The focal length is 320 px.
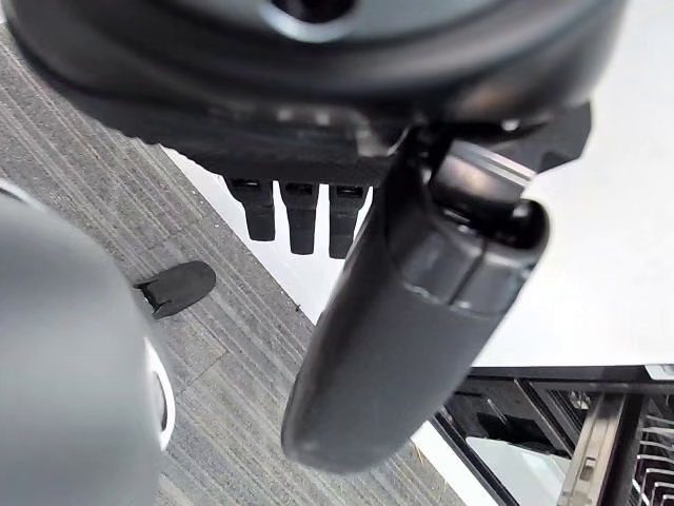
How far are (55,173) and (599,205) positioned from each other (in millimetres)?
722

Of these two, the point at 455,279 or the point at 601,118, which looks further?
the point at 601,118

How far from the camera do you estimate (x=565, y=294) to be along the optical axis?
226 mm

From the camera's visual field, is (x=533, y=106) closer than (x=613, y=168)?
Yes

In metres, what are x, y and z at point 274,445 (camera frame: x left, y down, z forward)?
(0.139, 0.333, 0.588)

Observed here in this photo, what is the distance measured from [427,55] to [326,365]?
2.26 inches

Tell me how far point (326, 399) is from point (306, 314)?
0.583 m

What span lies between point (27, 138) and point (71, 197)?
0.377 ft

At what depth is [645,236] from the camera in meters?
0.172

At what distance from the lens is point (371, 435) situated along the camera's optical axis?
0.257 feet

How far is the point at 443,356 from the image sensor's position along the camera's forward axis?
0.205ft

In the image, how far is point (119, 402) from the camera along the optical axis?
0.118 m

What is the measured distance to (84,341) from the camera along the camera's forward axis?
0.384 feet

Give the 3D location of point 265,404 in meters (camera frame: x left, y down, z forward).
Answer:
(0.157, 0.261, 0.597)

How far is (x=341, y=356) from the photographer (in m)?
0.065

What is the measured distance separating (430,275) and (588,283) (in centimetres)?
21.2

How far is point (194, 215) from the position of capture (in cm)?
60.5

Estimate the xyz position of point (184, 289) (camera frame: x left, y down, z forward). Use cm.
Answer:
(29.0, 4.4, 56.3)

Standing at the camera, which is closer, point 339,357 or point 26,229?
point 339,357

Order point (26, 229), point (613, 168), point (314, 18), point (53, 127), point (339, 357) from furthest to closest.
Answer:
1. point (53, 127)
2. point (613, 168)
3. point (26, 229)
4. point (339, 357)
5. point (314, 18)

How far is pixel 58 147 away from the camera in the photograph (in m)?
0.532

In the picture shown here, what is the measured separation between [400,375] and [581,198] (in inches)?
6.96

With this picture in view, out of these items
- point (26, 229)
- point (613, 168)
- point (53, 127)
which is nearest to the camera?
point (26, 229)
